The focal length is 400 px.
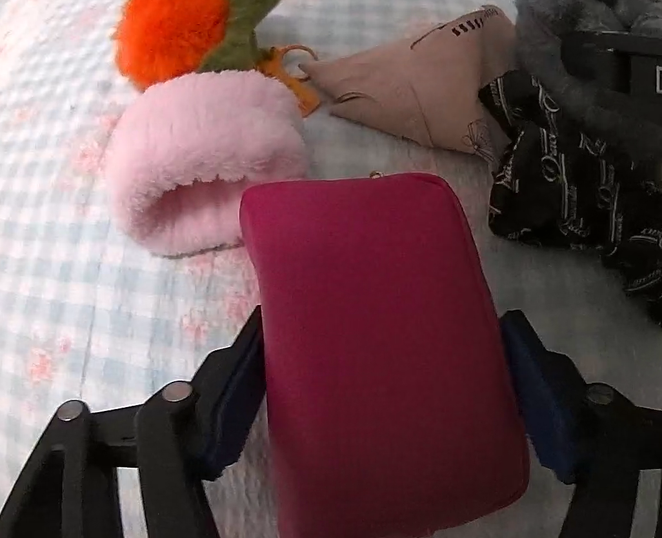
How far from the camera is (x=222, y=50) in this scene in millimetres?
136

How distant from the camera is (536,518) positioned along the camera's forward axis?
0.09 metres

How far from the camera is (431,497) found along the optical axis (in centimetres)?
7.8

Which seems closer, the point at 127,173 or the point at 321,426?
the point at 321,426

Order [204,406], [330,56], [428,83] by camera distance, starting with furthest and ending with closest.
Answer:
[330,56] → [428,83] → [204,406]

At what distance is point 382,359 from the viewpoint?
9.0cm

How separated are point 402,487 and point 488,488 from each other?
2.1 centimetres

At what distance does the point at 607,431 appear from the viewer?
59mm

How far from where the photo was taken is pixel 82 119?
155 mm

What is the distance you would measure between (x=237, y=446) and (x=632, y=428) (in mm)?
84

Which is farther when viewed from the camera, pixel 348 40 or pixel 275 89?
pixel 348 40

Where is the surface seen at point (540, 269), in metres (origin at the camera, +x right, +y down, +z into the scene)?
(0.072, 0.002, 0.124)

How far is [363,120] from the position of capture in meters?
0.15

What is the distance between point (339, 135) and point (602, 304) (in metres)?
0.12

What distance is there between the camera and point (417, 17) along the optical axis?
6.87 inches

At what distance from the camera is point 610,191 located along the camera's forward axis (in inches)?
4.30

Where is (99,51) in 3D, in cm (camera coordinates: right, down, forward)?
(-14.0, -11.8, 17.6)

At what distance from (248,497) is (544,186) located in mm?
135

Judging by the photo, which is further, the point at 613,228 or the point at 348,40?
the point at 348,40

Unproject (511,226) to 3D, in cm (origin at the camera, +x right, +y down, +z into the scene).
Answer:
(6.0, -1.3, 12.3)

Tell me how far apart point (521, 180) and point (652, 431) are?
90mm

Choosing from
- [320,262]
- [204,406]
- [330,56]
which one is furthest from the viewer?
[330,56]

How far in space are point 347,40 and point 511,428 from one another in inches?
6.83
